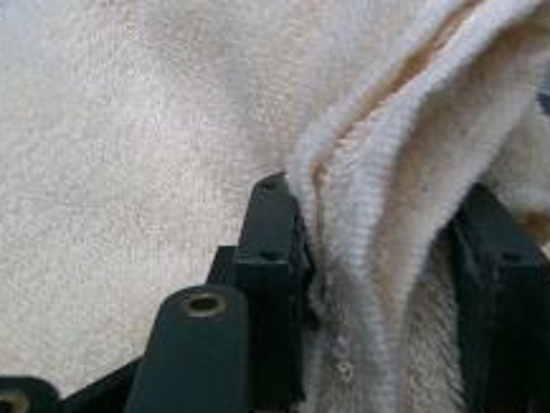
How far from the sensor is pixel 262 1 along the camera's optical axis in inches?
4.16

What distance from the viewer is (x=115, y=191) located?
0.13 meters

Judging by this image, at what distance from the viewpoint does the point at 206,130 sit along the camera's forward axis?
132 mm

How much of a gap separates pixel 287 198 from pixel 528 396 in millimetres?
45

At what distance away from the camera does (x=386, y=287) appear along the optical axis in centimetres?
7.9

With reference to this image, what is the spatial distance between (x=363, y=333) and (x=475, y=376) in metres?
0.02

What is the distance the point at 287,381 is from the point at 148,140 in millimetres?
81

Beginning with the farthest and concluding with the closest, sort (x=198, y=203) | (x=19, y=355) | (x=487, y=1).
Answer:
(x=198, y=203)
(x=19, y=355)
(x=487, y=1)

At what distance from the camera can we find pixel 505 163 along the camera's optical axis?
0.09 m

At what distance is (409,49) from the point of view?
0.08m

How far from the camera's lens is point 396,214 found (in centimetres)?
8.0

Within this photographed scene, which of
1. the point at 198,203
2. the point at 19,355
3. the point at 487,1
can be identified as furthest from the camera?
the point at 198,203

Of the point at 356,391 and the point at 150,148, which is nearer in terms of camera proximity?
the point at 356,391

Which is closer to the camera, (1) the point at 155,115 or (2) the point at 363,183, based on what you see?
(2) the point at 363,183

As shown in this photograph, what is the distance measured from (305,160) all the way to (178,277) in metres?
0.05

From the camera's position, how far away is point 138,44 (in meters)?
0.15

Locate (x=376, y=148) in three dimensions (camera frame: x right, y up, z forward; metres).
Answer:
(0.014, 0.008, 0.076)

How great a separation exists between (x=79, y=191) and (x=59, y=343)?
3.9cm

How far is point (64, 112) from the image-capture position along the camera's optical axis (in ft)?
0.48

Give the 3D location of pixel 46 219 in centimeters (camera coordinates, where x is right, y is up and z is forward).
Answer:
(-5.1, -0.3, 12.9)

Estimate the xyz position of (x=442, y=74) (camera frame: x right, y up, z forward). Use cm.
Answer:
(2.3, 1.8, 7.4)

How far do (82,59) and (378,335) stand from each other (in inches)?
4.54

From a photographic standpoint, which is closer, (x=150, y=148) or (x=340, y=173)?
(x=340, y=173)
